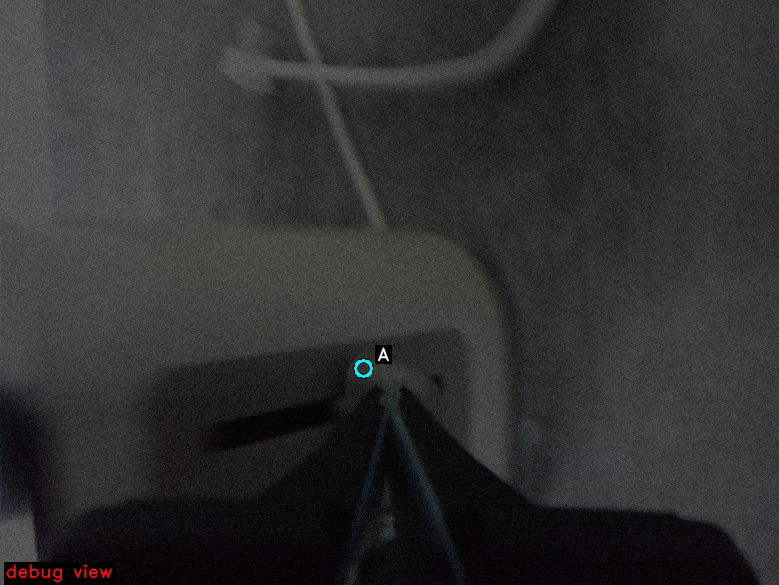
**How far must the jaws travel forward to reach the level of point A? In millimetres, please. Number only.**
19

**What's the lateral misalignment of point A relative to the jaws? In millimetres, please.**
left: 10

